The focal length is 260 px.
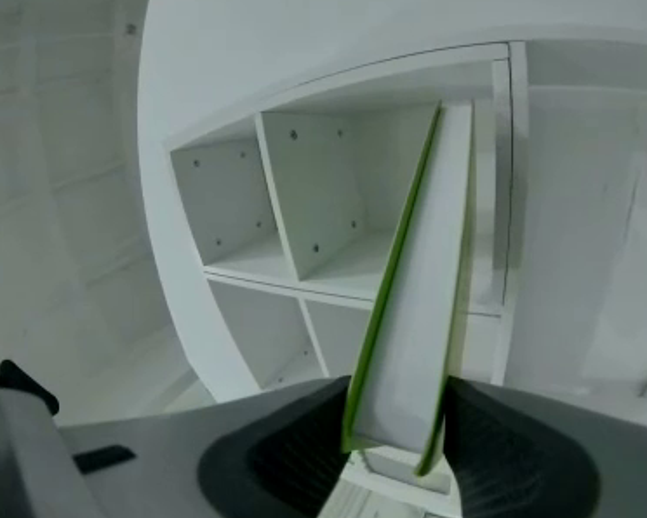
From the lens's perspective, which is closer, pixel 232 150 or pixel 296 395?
pixel 296 395

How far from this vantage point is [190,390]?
3.517m

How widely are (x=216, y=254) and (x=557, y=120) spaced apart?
0.751 meters

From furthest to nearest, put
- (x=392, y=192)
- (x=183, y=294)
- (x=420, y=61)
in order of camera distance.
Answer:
(x=183, y=294), (x=392, y=192), (x=420, y=61)

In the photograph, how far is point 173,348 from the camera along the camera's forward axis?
3.994 metres

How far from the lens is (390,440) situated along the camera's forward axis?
0.079 meters

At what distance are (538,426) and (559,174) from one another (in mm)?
483

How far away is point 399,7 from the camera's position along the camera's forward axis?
356mm

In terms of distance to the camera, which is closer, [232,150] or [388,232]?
[388,232]

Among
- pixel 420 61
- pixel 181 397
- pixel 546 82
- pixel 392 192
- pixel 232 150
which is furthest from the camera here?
pixel 181 397

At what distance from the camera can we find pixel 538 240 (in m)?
0.385

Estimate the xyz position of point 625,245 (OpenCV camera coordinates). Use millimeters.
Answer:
(541, -19, 280)

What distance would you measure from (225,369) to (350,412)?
193.8 cm

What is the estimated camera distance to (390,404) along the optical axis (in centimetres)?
8.6

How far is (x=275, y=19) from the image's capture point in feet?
1.676

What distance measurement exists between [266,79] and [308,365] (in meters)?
0.825

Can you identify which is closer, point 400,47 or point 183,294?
point 400,47

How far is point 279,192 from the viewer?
38.1 centimetres

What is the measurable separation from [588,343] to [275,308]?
0.839m

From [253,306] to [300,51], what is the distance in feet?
2.133

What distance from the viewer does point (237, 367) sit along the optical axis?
5.146 ft

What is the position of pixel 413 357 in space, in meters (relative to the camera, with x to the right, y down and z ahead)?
(0.032, 0.038, 0.091)

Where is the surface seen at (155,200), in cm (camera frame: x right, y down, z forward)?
(-88.6, -28.9, 132.0)
